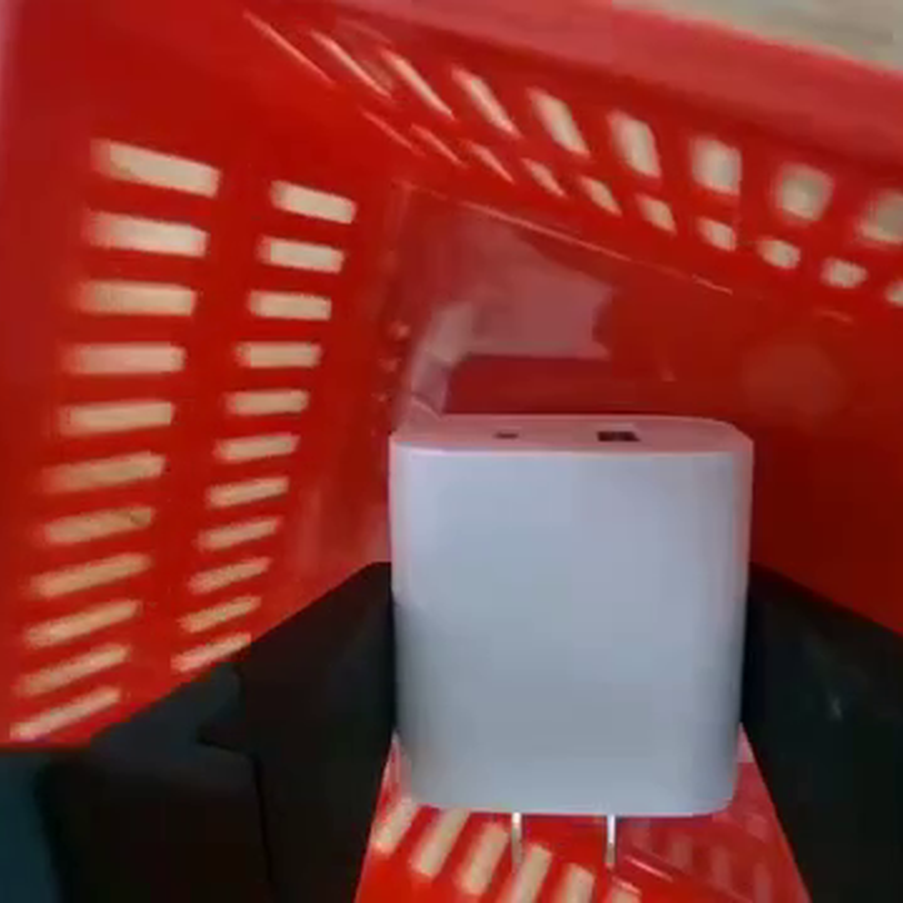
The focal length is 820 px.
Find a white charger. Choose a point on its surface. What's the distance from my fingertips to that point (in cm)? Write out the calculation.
Where the fingertips would meet: pixel (573, 602), depth: about 11.0 cm
White charger: pixel (568, 515), depth: about 9.2 cm
Forward = object depth - fingertip depth = 9.2 - 11.0 = -1.8 cm
Right of the fingertips: about -0.2 cm
Down from the fingertips: about -1.3 cm
Total distance = sqrt(forward^2 + right^2 + down^2) = sqrt((-1.8)^2 + (-0.2)^2 + (-1.3)^2) = 2.2 cm
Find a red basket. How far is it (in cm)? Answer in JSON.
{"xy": [359, 211], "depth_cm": 12.4}
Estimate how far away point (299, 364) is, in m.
0.13
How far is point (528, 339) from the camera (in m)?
0.12
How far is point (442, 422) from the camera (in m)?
0.10
